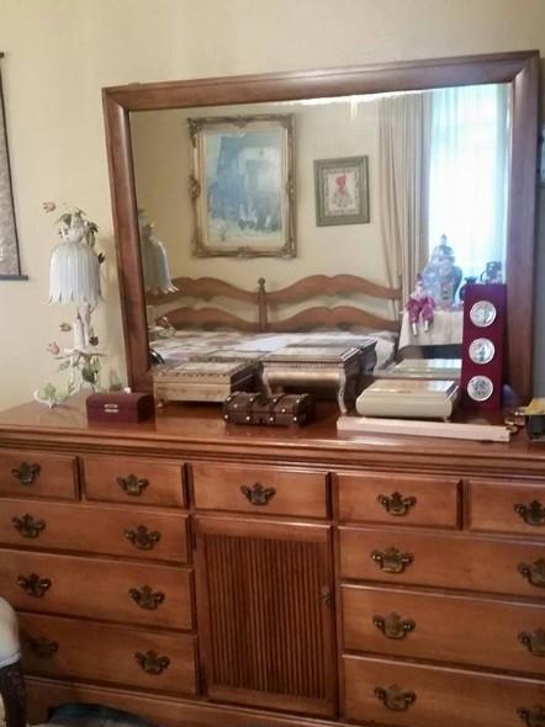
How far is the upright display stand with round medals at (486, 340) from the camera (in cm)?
225.4
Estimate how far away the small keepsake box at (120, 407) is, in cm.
236.7
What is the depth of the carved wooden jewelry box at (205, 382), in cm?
246.3
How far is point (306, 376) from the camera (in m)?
2.37
